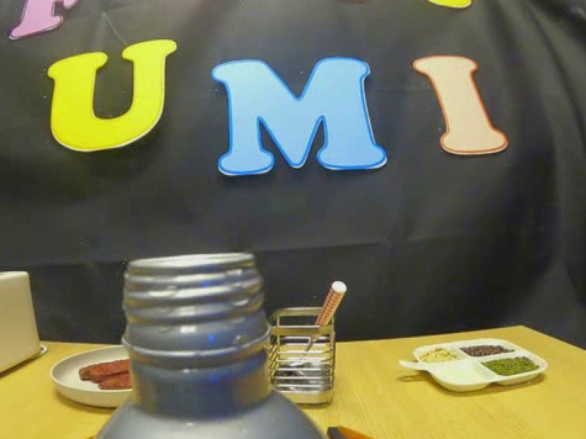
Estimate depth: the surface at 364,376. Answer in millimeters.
438 mm
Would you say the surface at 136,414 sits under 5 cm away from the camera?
no
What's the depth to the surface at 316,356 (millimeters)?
378 mm
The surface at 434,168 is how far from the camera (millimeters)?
775 mm
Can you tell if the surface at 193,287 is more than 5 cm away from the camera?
yes
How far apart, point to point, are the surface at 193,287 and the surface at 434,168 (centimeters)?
77.3 cm
